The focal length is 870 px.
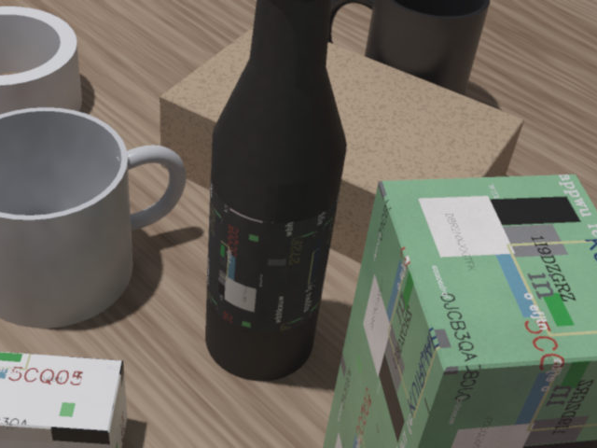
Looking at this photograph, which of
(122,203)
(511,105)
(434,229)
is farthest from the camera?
(511,105)

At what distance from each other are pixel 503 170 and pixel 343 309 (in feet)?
0.50

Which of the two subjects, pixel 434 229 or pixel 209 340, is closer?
pixel 434 229

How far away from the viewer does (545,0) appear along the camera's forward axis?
79.8 centimetres

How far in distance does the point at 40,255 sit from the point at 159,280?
88mm

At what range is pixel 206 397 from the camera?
0.45m

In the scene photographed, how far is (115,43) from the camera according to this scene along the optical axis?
680 millimetres

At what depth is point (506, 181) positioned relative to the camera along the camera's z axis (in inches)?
10.74

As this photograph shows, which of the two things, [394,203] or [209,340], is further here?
[209,340]

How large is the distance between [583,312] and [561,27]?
1.918 feet

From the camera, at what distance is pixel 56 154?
499 mm

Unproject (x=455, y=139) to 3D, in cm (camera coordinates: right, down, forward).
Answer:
(9.6, -5.2, 53.5)

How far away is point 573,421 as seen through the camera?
0.24m

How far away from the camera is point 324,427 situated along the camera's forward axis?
44.1 cm

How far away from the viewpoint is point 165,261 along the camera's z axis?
20.26 inches

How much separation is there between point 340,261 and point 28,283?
0.18 m

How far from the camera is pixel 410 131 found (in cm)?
53.6

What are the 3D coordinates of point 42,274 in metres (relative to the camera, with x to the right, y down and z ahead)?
(-0.131, 0.026, 0.442)

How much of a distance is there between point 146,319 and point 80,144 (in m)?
0.11

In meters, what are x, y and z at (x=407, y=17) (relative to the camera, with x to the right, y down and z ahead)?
(0.070, -0.133, 0.561)

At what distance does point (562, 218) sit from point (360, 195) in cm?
23.9

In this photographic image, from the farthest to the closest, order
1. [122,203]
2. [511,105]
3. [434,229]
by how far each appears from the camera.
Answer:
[511,105] > [122,203] > [434,229]

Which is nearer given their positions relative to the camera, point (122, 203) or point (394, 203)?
point (394, 203)
